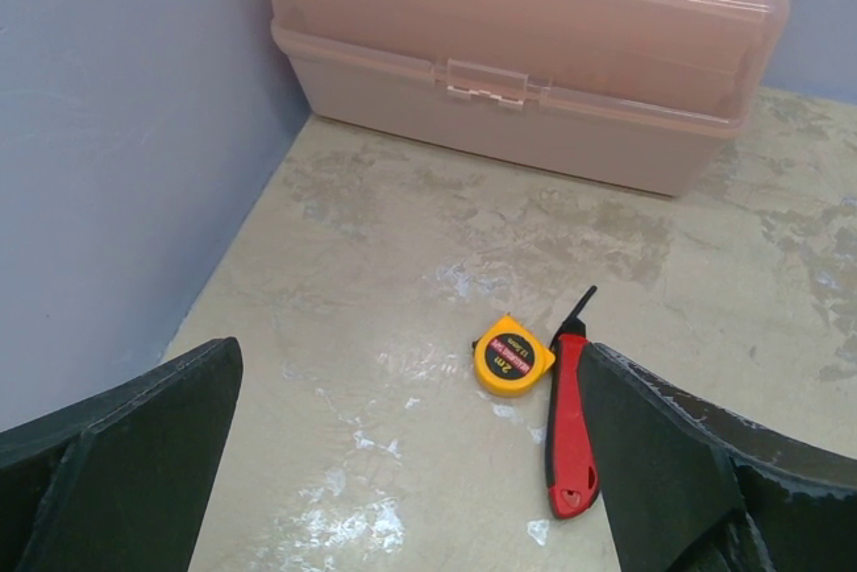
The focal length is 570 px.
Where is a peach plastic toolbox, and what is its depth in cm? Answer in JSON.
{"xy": [550, 54], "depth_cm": 45.3}
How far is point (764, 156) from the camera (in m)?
0.583
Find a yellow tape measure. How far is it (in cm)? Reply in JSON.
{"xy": [512, 357], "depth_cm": 45.8}
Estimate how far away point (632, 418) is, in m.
0.108
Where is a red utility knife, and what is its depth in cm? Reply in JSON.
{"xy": [570, 465], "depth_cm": 41.4}
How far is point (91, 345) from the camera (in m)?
0.446
